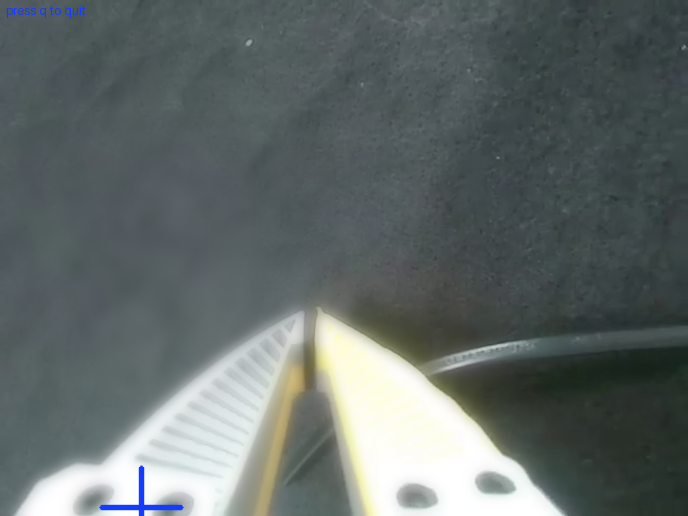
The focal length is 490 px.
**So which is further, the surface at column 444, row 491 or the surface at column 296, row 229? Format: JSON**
{"answer": "surface at column 296, row 229"}

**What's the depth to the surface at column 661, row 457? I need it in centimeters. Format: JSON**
{"answer_cm": 11.3}

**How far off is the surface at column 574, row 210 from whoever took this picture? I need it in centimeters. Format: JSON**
{"answer_cm": 11.9}

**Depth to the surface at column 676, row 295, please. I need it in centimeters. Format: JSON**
{"answer_cm": 11.3}

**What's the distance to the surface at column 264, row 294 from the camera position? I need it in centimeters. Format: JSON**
{"answer_cm": 14.1}

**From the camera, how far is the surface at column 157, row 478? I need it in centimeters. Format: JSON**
{"answer_cm": 7.3}

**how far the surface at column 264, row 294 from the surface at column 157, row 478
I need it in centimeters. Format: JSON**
{"answer_cm": 7.2}

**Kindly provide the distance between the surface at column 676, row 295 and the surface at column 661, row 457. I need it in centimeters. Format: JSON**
{"answer_cm": 3.8}

